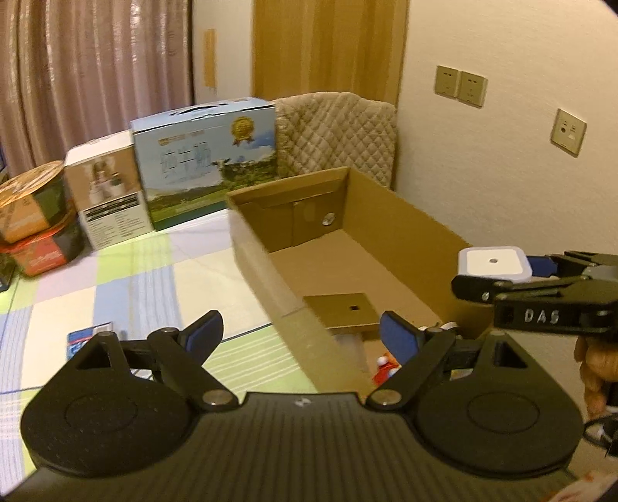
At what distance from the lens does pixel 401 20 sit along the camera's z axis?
2.106 feet

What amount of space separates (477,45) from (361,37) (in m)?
0.323

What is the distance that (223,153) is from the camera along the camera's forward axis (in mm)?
500

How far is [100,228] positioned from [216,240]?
22.7 centimetres

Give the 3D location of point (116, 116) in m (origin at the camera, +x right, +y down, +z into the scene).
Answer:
(-0.874, -0.603, 1.048)

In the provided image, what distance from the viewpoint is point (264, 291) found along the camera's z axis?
0.340m

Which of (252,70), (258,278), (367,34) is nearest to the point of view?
(258,278)

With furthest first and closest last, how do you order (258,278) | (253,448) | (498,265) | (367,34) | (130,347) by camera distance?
(367,34)
(258,278)
(498,265)
(130,347)
(253,448)

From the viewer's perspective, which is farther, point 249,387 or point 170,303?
point 170,303

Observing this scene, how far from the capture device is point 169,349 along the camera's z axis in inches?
3.17

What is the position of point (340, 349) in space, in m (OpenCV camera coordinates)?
(0.028, 0.075, 0.195)

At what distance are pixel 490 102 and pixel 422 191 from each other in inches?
14.93

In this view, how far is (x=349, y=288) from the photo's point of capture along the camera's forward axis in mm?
421

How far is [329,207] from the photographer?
0.480 m

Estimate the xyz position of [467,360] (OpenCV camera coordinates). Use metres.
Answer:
(0.056, 0.039, 0.080)

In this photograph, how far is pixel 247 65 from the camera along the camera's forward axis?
0.587 metres

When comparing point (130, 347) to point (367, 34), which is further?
point (367, 34)

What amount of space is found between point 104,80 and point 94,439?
145.9 cm

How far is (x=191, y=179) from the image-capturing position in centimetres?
49.1

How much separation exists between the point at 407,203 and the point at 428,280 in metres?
0.113

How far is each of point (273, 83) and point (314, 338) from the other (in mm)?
602

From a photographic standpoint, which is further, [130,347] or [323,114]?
[323,114]

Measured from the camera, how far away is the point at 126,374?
6.0 cm
